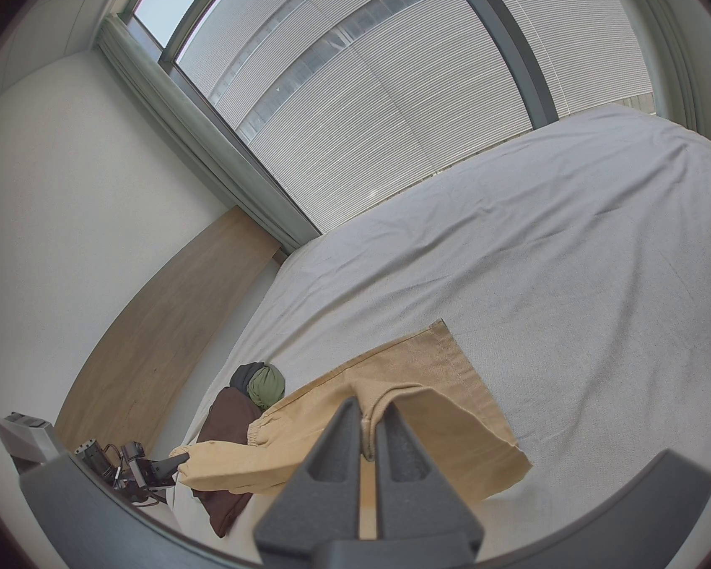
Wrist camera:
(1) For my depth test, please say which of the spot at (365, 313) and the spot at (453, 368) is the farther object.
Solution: The spot at (365, 313) is the more distant one.
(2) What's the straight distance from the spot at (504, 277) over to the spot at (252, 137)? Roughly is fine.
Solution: 55 inches
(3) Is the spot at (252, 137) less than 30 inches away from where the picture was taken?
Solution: no
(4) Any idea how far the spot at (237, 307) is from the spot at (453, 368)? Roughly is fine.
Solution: 44 inches or so.
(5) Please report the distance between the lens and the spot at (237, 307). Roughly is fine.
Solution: Roughly 43 inches.
